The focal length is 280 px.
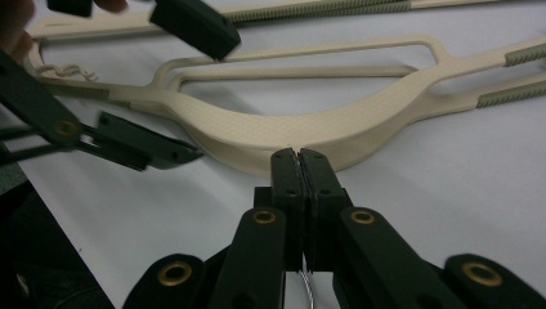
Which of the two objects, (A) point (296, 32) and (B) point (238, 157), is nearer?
(B) point (238, 157)

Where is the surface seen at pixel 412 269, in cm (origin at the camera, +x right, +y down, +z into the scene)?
(2.6, 2.1, 5.1)

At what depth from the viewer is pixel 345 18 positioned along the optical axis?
7.22 inches

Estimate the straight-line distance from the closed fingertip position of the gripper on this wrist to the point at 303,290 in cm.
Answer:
5.4

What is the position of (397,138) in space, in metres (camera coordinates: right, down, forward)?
(0.065, -0.008, 0.145)

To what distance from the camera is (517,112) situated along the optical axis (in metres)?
0.14

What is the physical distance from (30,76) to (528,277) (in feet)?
0.65

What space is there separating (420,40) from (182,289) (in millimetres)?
180

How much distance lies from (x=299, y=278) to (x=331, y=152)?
59mm

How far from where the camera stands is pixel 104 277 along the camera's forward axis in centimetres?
13.6

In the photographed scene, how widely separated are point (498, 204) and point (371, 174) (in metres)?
0.06

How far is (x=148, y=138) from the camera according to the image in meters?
0.11

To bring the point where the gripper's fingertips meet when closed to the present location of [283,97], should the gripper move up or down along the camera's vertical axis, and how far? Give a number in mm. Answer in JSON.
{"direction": "up", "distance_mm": 40}

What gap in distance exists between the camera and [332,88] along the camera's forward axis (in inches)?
6.41

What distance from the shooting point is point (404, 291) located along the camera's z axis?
0.05 m

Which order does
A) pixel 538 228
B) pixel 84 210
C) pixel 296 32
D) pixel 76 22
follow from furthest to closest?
1. pixel 76 22
2. pixel 296 32
3. pixel 84 210
4. pixel 538 228

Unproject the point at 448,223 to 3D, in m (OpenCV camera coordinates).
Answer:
(0.079, 0.031, 0.125)

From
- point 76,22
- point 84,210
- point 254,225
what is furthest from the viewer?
point 76,22

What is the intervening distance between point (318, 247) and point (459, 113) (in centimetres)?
12.0

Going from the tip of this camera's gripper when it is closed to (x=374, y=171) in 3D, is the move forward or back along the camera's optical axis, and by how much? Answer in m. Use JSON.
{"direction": "forward", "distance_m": 0.027}

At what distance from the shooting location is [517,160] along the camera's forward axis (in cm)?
13.2

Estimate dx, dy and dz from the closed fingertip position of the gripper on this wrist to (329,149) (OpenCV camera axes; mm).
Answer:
(18, -9, 19)

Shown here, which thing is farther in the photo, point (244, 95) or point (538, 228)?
point (244, 95)

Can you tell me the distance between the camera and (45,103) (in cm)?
9.0

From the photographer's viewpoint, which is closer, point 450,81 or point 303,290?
point 303,290

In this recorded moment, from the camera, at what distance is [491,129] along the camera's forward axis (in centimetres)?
14.0

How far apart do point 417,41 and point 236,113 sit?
0.12 metres
